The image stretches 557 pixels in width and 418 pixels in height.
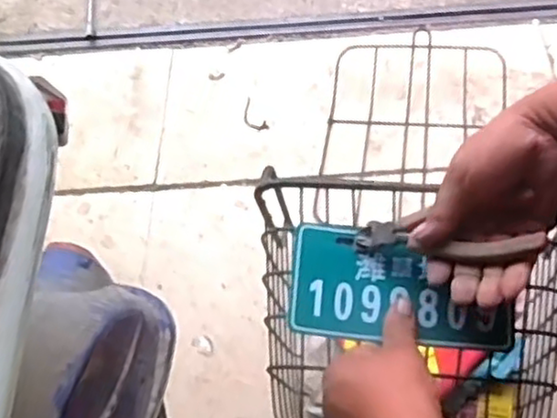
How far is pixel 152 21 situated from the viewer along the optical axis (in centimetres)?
121.9

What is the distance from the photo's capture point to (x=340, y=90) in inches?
40.52

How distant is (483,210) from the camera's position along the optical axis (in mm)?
512

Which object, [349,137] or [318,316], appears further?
[349,137]

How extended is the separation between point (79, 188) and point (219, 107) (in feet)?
0.79

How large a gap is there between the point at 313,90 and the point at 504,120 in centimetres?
60.4

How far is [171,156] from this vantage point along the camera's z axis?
1.03 metres

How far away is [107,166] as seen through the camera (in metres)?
1.03

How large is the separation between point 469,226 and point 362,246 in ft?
0.33

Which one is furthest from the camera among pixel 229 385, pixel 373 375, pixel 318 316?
pixel 229 385

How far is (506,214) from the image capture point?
51.2cm

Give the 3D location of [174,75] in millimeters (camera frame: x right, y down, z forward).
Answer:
(-168, -217, 1123)

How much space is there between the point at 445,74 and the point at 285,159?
0.902ft

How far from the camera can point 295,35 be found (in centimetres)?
114.2

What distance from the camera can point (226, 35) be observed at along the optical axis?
3.810 ft

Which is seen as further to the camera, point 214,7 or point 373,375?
point 214,7

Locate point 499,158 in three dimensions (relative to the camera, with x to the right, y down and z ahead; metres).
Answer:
(0.162, -0.037, 0.498)

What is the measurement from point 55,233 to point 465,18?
72.5cm

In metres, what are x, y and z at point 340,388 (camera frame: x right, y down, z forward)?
(0.045, 0.127, 0.499)

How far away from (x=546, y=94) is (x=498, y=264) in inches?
5.02

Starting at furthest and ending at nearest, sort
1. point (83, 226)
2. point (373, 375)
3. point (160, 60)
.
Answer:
point (160, 60)
point (83, 226)
point (373, 375)

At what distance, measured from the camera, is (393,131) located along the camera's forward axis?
3.225 ft
